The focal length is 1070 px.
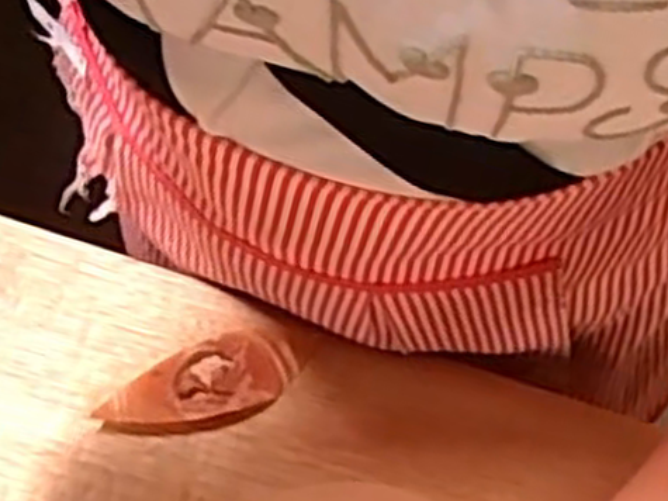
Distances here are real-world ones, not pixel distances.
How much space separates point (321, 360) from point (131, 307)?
10.1 centimetres

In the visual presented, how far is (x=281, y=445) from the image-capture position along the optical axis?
0.515m

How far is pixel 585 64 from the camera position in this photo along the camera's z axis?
9.69 inches

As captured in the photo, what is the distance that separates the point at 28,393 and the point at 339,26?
335 millimetres

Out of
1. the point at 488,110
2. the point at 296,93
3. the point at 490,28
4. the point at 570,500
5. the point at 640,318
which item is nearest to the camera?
the point at 490,28

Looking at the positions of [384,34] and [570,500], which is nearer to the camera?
[384,34]

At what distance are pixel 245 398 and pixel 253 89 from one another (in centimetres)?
20.4

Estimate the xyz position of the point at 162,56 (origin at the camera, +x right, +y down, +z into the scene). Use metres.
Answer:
(-0.060, -0.068, 0.382)

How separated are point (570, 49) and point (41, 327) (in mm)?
377

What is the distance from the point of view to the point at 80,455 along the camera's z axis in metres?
0.509

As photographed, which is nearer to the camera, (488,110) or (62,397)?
(488,110)

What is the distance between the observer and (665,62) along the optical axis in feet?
0.812

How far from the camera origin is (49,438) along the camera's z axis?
0.516 meters

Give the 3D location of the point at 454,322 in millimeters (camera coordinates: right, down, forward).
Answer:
(61, 36, 538)

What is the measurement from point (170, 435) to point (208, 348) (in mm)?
49

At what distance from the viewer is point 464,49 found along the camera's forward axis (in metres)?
0.248

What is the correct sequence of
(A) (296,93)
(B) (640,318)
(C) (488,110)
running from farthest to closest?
1. (B) (640,318)
2. (A) (296,93)
3. (C) (488,110)

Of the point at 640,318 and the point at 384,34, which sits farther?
the point at 640,318

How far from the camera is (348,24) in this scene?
25.5 centimetres

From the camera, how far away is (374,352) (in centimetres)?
54.3

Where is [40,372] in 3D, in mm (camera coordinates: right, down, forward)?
(-142, 59, 538)

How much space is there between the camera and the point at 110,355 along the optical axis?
0.540 m

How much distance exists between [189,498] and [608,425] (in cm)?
20.5
